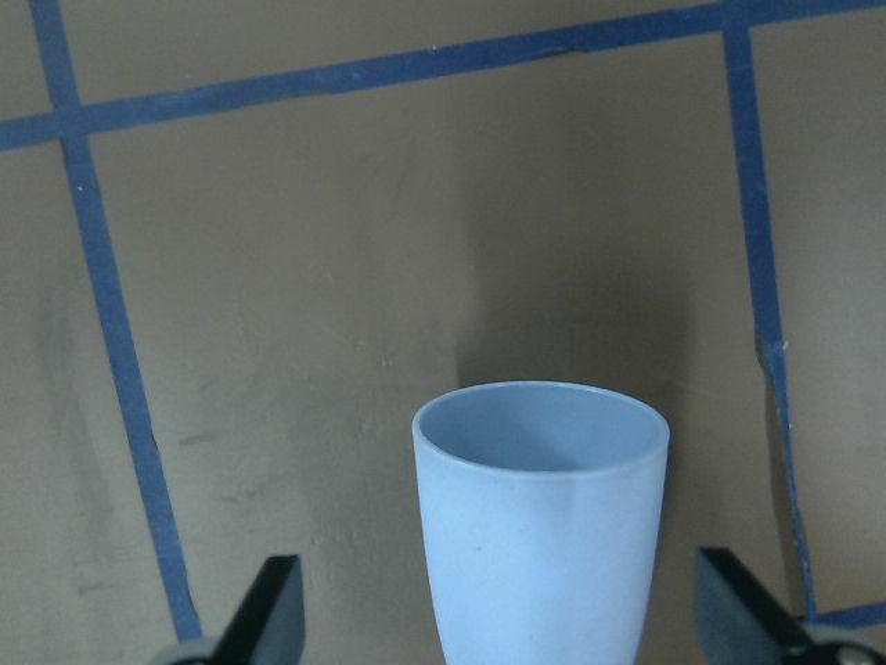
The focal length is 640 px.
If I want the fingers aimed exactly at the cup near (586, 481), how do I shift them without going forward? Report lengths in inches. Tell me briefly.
You'd go 1.0 in right and 0.7 in up.
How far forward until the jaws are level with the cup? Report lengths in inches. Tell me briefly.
The cup is 0.4 in ahead.
